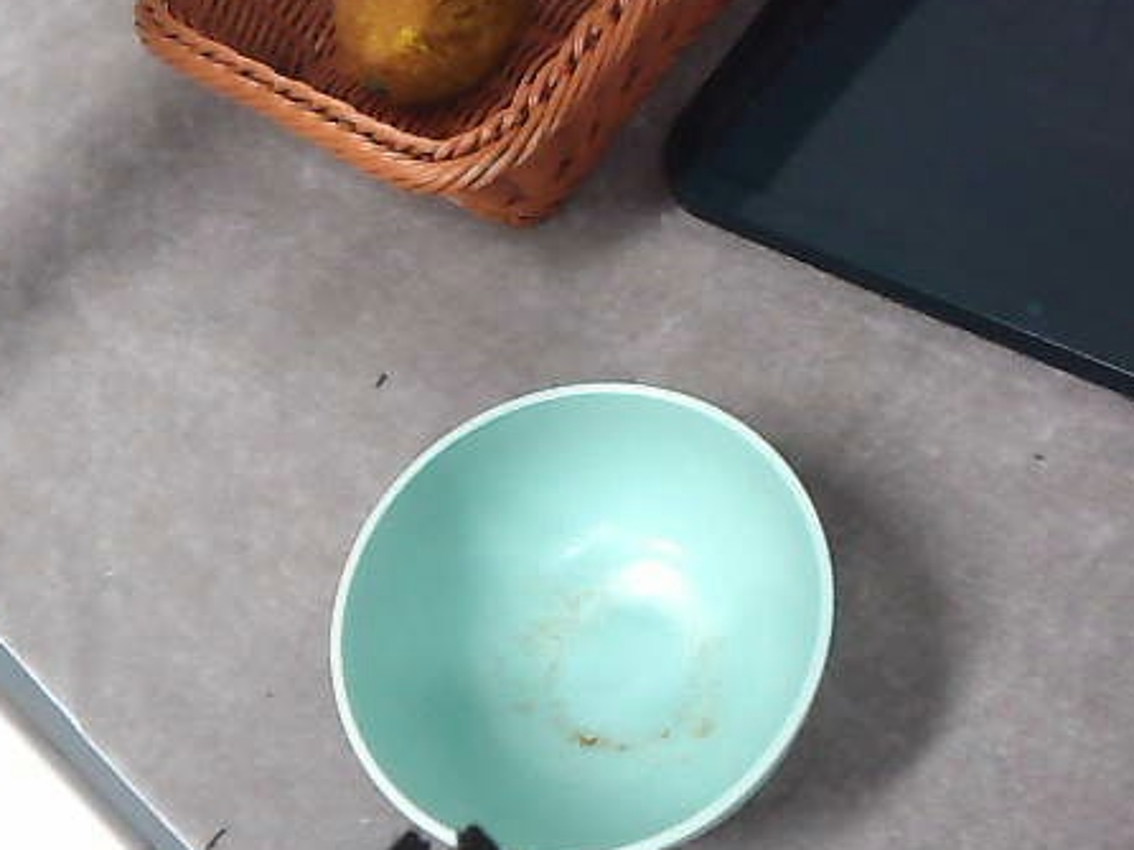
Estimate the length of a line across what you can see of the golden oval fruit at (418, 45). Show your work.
Real size ≈ 6.0 cm
Edges: (336, 45), (512, 45)
Size in pixels = 512 - 336 = 176 px
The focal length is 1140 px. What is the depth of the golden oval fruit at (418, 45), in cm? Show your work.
Distance = focal length · real size / size in pixels = 1140 · 6.0 / 176 = 38.9 cm
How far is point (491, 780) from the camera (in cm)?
29.3
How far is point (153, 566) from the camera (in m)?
0.389
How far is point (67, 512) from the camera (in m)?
0.413
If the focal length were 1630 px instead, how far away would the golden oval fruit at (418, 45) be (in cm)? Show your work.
Distance = focal length · real size / size in pixels = 1630 · 6.0 / 176 = 55.6 cm
